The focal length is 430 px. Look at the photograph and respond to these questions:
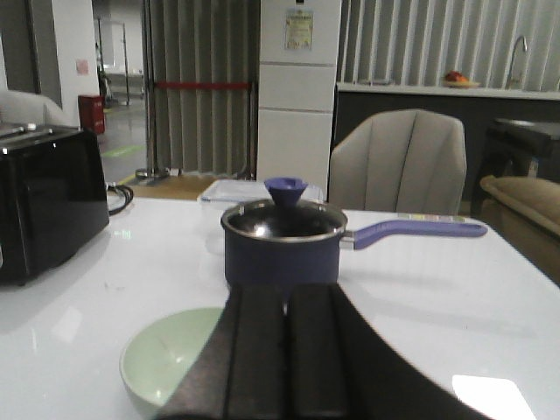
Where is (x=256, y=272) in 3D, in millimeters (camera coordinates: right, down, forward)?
(-25, 91, 540)

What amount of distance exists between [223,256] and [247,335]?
602 millimetres

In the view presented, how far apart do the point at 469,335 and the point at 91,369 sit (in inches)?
16.08

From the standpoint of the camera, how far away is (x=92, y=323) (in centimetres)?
49.4

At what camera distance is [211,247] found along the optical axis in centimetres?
71.6

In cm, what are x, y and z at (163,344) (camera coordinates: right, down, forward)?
(-10.8, 13.7, 41.2)

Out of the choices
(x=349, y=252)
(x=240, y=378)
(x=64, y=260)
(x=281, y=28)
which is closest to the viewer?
(x=240, y=378)

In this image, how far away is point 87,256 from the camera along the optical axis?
66.1cm

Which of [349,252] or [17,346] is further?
[349,252]

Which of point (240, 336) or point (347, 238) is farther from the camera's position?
point (347, 238)

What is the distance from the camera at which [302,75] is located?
3283mm

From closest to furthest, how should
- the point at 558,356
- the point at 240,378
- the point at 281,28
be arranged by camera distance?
the point at 240,378, the point at 558,356, the point at 281,28

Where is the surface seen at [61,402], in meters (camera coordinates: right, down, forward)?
(-0.187, 0.176, 0.376)

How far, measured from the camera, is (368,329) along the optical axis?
94mm

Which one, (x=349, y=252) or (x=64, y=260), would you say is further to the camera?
(x=349, y=252)

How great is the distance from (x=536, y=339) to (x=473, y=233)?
0.14 meters

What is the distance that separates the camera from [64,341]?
0.46 meters

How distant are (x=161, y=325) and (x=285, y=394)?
0.36m

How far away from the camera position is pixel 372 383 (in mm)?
77

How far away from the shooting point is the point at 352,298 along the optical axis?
22.56 inches

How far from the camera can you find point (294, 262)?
20.82 inches

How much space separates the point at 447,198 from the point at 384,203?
0.26 meters

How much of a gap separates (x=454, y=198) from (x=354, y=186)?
36.2 cm
